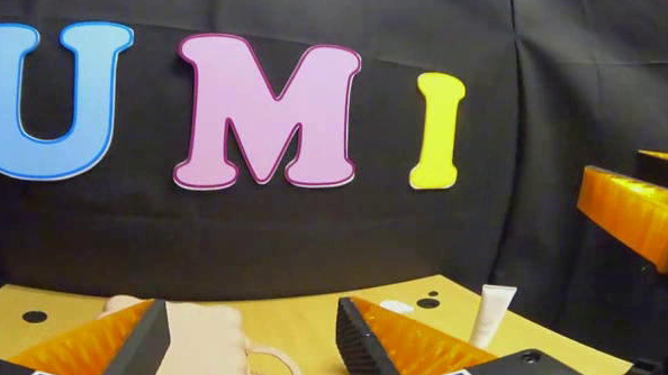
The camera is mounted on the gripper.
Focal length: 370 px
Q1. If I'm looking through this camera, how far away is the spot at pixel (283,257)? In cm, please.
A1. Roughly 76.7 centimeters.

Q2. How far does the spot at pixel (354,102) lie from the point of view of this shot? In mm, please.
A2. Roughly 765 millimeters from the viewpoint.

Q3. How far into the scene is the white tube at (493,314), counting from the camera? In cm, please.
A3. Close to 54.6 centimeters.

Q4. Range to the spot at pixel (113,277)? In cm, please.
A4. The spot at pixel (113,277) sits about 62.7 centimeters away.

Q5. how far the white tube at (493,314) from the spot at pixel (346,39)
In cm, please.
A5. Around 68.6 centimeters.

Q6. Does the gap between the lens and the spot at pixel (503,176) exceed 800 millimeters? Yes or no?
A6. yes

